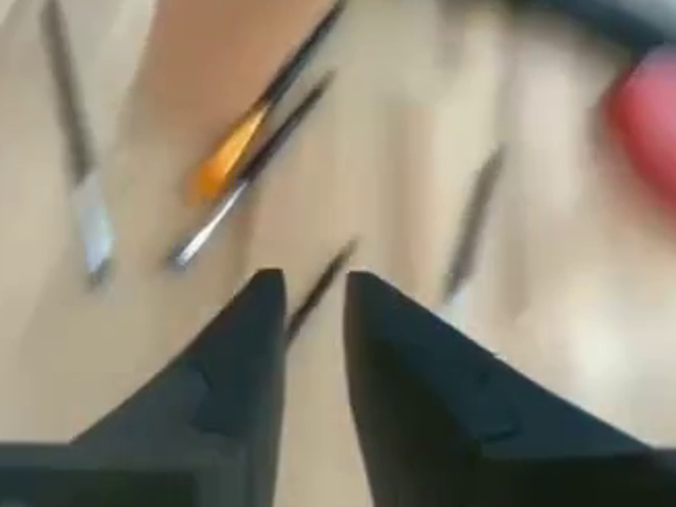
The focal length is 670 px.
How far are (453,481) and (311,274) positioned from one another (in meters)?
0.245

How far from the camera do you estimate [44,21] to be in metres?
0.301

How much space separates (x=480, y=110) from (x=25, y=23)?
0.877ft

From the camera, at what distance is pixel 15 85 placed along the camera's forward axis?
27.9 centimetres

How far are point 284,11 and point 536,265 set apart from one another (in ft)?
0.679

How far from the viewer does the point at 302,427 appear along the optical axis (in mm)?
272

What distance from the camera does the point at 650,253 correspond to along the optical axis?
432 mm

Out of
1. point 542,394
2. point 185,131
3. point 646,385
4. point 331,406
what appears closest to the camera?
point 542,394

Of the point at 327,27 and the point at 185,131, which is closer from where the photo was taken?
the point at 185,131

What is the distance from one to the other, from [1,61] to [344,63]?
18.8 cm

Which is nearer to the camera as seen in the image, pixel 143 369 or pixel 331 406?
pixel 143 369

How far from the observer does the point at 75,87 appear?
0.960ft

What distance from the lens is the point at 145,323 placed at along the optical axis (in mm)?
260

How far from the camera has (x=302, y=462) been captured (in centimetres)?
26.5

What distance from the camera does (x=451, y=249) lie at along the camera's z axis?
356mm

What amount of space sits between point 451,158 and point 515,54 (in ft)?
0.426

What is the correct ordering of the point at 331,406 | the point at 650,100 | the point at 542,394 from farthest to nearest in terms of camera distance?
the point at 650,100
the point at 331,406
the point at 542,394

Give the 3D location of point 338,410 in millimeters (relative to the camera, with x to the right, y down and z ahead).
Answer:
(-1, 65, 283)

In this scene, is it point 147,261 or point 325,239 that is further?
point 325,239

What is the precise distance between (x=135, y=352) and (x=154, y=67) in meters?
0.135

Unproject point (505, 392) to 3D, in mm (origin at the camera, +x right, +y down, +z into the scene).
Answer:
(16, 14, 70)

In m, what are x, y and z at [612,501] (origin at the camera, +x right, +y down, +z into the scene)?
(0.016, 0.014, 0.041)

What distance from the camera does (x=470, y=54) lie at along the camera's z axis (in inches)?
17.50
